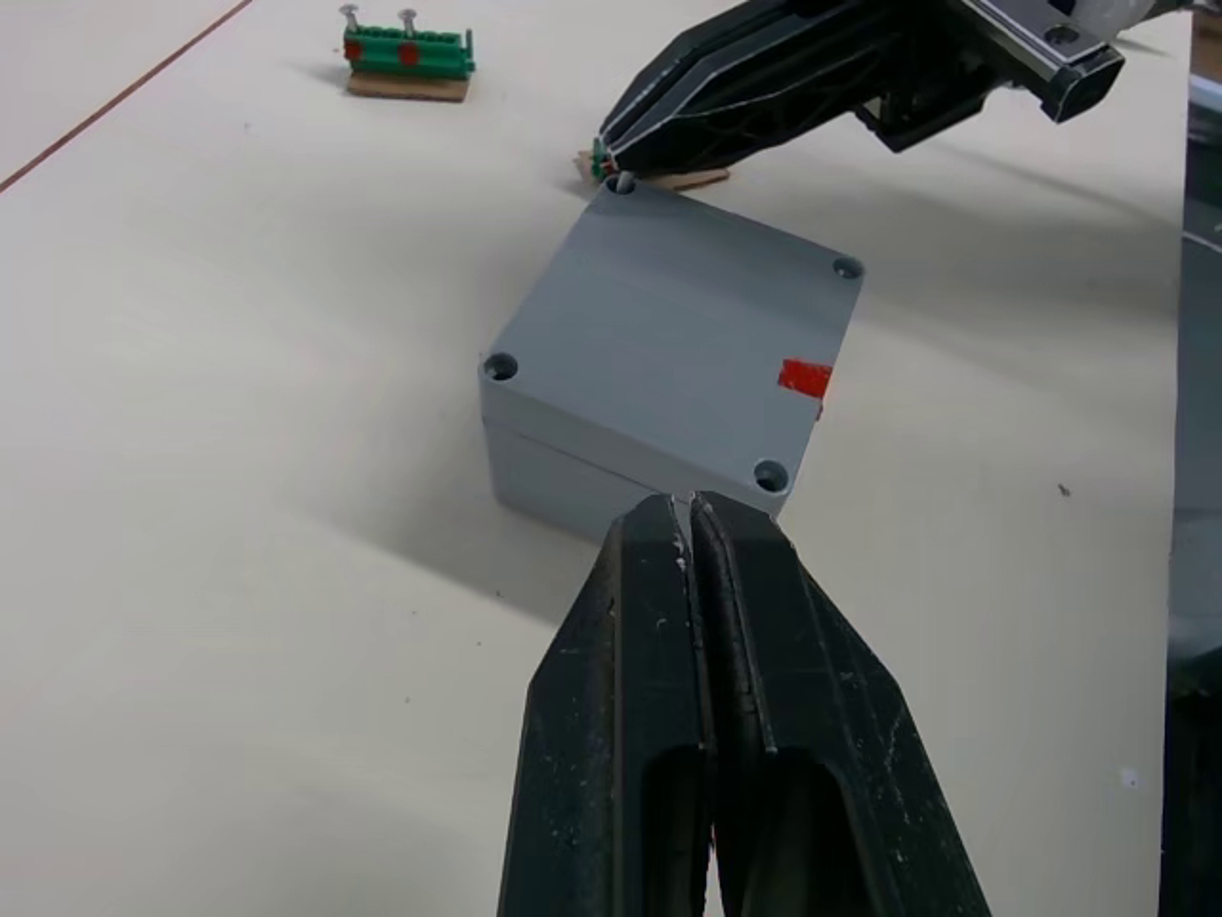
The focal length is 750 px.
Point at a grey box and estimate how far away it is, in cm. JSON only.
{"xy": [631, 383], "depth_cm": 16.0}
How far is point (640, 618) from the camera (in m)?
0.067
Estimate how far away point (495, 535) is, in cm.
19.8
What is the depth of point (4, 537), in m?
0.186
